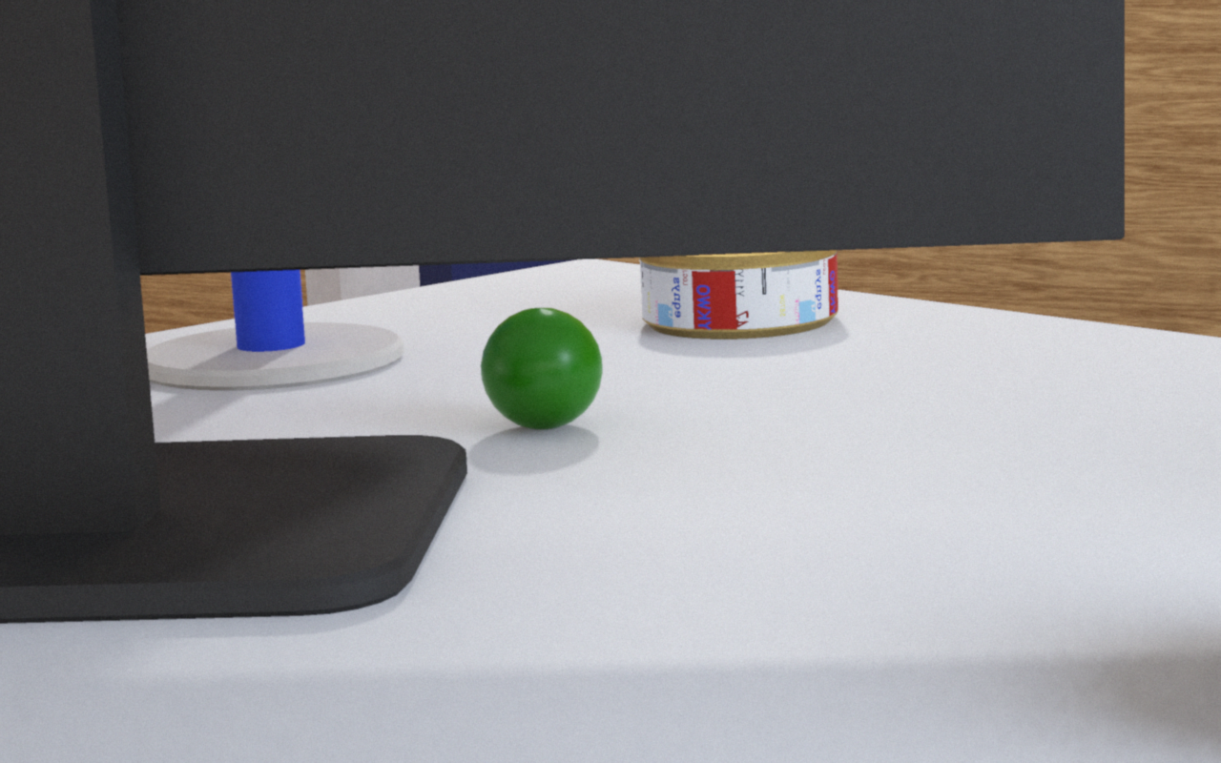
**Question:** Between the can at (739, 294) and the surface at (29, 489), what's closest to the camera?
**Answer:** the surface at (29, 489)

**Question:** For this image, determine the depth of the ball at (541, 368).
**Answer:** around 76.6 centimeters

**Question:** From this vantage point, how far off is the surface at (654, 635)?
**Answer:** around 55.7 centimeters

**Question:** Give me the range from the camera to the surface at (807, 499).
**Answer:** around 67.9 centimeters

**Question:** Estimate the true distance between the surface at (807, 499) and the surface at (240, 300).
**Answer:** around 32.6 centimeters

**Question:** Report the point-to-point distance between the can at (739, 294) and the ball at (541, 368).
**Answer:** around 18.6 centimeters

